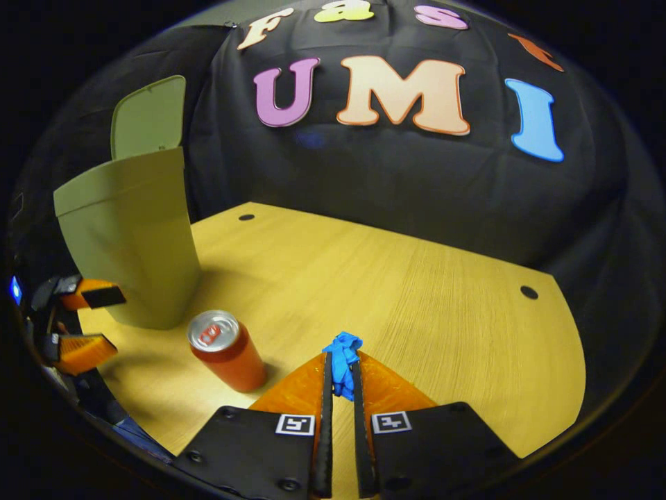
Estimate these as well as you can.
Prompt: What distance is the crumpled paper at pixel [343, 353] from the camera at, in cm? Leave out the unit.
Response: 12.8

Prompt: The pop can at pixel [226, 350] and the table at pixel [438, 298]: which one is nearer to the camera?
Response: pop can

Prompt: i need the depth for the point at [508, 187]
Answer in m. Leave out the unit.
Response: 0.396

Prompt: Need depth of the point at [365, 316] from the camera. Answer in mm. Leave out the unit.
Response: 327

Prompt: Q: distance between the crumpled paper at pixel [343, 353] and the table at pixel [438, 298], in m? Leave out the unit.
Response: 0.300

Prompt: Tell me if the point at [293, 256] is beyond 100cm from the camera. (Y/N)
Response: N

